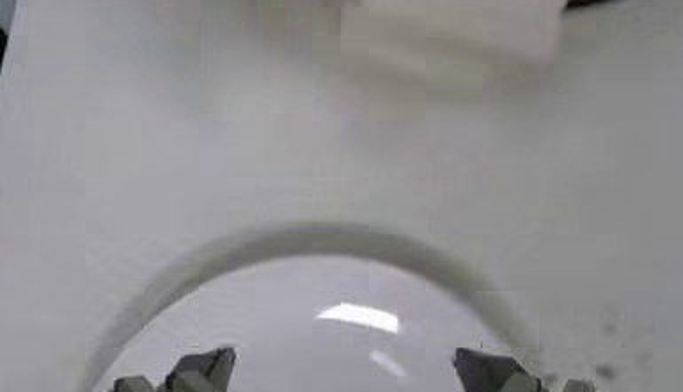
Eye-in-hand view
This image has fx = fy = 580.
Where along the depth axis is the surface at (407, 295), counting from the camera?
A: 0.799 m
B: 0.379 m
B

Is the surface at (155, 281) less than 0.83 m away from where the picture was taken?
A: No
B: Yes
B

Check whether the distance from the camera to the surface at (148, 297) is below 0.7 m.
A: Yes
B: No
A

If you measured straight from the surface at (407, 295) to the surface at (428, 327) with a ruler, what would you get (m)?
0.027 m

So how far away from us is the surface at (515, 77) in this picture?
A: 1.056 m
B: 0.435 m
C: 1.645 m
D: 0.678 m
B

The surface at (662, 346) — depth?
A: 0.205 m
B: 0.420 m
B

